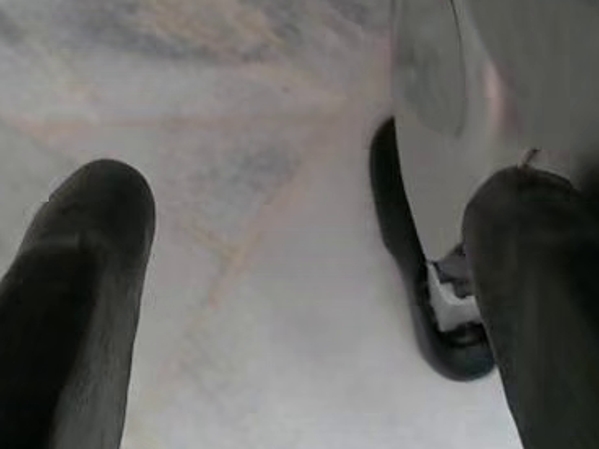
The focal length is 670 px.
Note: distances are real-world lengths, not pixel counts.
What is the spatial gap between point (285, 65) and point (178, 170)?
0.12m

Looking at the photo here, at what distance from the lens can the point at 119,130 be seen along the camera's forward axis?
0.51 m

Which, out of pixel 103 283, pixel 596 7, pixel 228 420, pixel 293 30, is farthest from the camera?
pixel 228 420

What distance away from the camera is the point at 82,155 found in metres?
0.51

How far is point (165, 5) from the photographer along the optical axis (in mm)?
493

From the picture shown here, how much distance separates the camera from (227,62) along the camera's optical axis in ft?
1.63

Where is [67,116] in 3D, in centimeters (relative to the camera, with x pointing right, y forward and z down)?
(-18.5, 50.9, -8.6)

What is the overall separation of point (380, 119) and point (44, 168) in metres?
0.27

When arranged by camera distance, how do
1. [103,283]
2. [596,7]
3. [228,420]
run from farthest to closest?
1. [228,420]
2. [596,7]
3. [103,283]

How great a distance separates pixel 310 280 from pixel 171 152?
14.8 centimetres

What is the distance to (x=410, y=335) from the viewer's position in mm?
526

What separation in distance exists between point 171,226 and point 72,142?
0.10m

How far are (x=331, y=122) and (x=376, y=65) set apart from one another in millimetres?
55

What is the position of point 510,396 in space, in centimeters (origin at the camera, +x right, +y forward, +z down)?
(2.7, 9.0, 2.2)

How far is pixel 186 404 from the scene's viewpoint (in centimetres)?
54.0

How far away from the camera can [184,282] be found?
0.53 metres

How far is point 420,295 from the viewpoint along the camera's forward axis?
500 millimetres

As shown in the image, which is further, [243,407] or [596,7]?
[243,407]

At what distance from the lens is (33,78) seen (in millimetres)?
505

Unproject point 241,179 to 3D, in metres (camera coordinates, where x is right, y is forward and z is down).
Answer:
(-0.046, 0.511, -0.035)

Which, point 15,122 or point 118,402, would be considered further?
point 15,122

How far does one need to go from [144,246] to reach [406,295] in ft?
1.44

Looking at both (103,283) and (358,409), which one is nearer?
(103,283)
